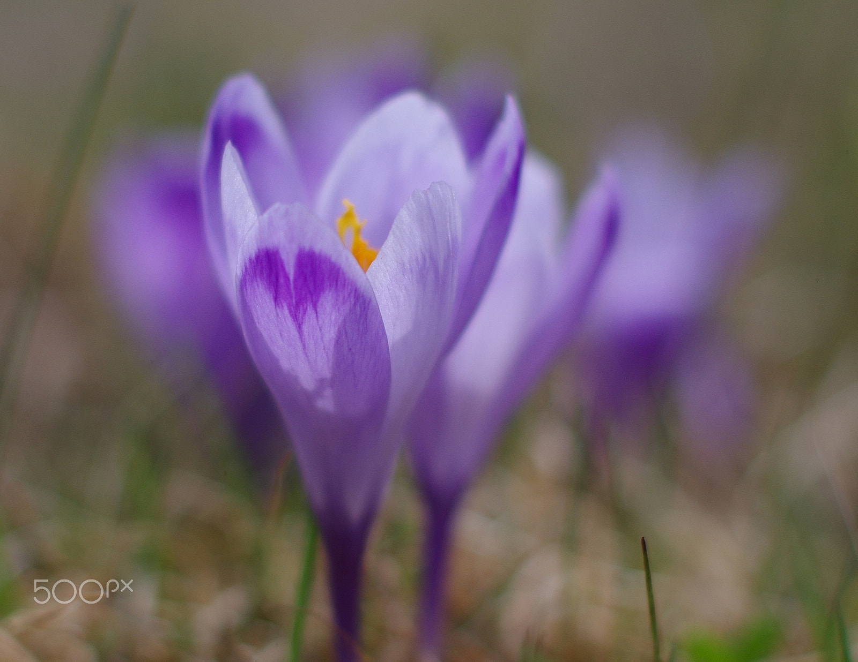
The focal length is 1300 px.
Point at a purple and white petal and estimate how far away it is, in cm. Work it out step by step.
Pixel: (318, 356)
Endpoints: (282, 207), (360, 526)
Size in pixels = √((360 - 282)² + (526 - 207)²) = 328 px
Actual size ≈ 3.4 cm
Distance = focal length · actual size / size in pixels = 1300 · 3.4 / 328 = 13.5 cm
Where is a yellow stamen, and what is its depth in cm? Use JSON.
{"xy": [357, 239], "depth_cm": 15.2}
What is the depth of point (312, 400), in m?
0.140
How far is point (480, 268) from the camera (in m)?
0.143
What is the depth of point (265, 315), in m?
0.136
